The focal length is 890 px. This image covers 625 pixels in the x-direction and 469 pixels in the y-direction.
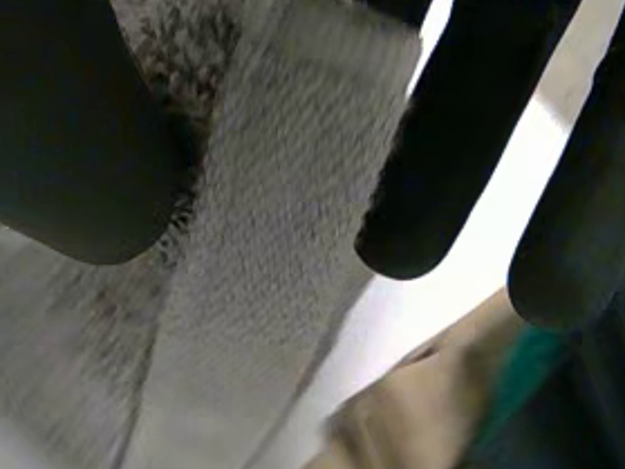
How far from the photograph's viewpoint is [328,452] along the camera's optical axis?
27.6 centimetres

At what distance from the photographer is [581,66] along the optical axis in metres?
0.60

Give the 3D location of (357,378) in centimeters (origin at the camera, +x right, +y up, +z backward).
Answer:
(1.6, -5.2, -31.7)

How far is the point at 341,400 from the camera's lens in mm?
305

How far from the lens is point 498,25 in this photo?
13.0 centimetres

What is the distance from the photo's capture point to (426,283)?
379 mm

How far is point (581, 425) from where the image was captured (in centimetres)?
22.7

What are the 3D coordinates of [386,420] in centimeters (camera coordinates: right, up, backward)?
(2.2, -5.7, -26.6)

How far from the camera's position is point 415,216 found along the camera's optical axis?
0.13 metres

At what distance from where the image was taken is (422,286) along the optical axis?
1.235 ft

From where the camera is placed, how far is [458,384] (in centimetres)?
26.3
